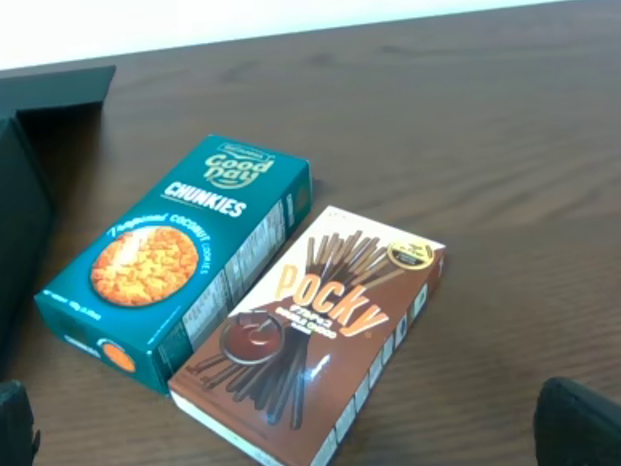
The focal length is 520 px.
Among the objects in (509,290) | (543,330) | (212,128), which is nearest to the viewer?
(543,330)

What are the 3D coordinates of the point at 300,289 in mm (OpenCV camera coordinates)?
(-6, 30, 277)

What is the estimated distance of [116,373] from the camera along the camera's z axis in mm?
269

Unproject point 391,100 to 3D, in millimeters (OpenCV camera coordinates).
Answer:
(71, -118, 465)

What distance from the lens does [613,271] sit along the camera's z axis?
0.311 metres

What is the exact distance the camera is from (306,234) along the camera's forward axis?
1.013ft

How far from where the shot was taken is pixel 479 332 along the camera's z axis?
28.3 cm

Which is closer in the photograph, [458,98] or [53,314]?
[53,314]

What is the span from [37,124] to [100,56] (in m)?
0.154

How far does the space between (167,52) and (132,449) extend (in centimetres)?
45.4

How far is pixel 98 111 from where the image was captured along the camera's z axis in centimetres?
47.5

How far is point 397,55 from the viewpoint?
531 millimetres

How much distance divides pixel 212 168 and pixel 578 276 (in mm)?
227

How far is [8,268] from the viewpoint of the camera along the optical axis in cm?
29.3

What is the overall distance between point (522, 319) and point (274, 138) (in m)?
0.236

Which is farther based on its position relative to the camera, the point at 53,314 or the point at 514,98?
the point at 514,98

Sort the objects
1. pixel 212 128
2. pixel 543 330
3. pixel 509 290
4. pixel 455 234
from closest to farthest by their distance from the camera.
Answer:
pixel 543 330, pixel 509 290, pixel 455 234, pixel 212 128

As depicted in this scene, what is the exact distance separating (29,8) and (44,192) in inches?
12.17

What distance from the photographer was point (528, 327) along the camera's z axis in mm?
284

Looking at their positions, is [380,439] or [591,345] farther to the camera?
[591,345]

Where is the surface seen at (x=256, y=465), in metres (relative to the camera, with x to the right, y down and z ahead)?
(-0.024, 0.104, 0.233)

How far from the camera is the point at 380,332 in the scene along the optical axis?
254 mm

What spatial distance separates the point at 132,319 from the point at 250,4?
1.444 feet
